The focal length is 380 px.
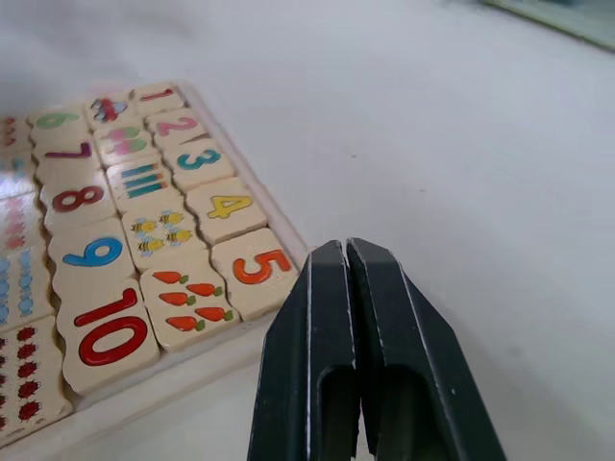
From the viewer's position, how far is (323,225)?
168 mm

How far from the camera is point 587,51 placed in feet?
1.021

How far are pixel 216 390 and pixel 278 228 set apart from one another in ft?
0.233

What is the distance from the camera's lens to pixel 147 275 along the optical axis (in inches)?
5.60

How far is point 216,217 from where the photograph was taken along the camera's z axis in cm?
16.4

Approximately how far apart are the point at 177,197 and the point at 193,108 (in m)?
0.080

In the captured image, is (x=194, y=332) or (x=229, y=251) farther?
(x=229, y=251)

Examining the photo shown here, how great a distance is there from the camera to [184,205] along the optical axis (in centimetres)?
16.9

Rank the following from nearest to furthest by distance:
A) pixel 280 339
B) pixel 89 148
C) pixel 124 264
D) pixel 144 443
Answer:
1. pixel 280 339
2. pixel 144 443
3. pixel 124 264
4. pixel 89 148

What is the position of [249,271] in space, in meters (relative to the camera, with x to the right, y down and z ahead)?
(-0.022, 0.016, 0.147)

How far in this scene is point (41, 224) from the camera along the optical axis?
0.517 feet

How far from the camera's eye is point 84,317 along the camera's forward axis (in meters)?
0.130

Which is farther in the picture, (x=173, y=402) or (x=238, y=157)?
(x=238, y=157)

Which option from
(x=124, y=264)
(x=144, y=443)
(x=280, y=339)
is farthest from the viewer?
(x=124, y=264)

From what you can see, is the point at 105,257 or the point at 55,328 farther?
the point at 105,257

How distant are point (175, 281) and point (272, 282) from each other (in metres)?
0.036

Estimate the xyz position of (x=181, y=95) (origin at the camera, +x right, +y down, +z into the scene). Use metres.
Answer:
(-0.078, -0.084, 0.234)

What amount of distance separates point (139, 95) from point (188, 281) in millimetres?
149

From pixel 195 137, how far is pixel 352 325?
0.168 metres

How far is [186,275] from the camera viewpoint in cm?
14.4

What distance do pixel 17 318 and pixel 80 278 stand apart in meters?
0.023

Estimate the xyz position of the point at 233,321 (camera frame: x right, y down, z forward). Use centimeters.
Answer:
(-2.6, 3.2, 13.3)

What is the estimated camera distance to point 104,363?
0.119 meters
